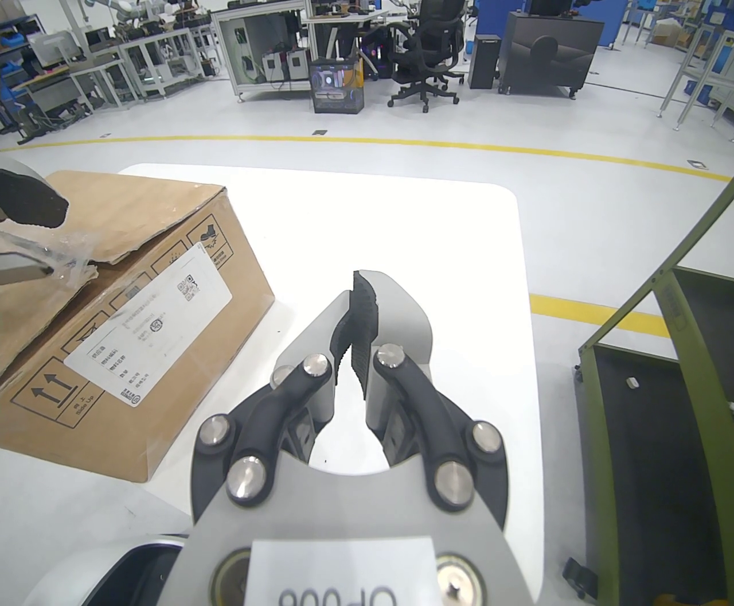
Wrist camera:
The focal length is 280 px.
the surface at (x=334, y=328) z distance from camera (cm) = 10.6
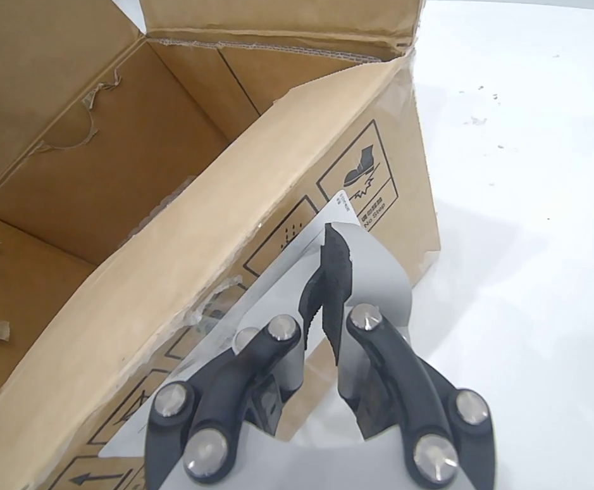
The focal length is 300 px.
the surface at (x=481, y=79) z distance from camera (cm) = 29.0
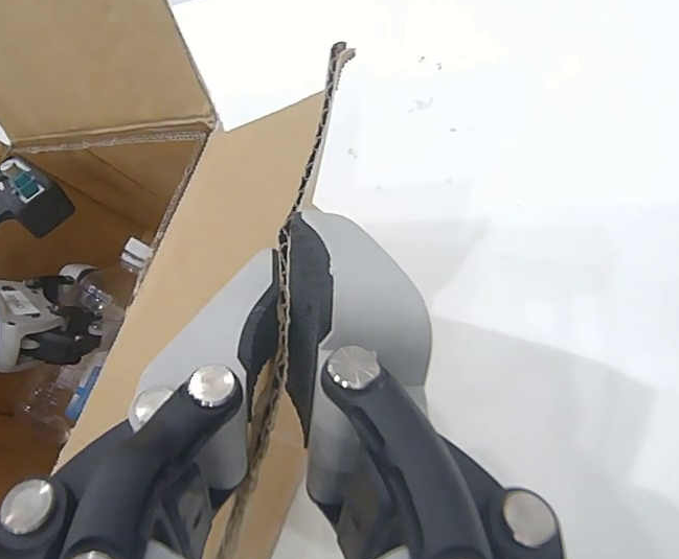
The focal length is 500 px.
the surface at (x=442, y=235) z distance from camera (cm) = 32.5
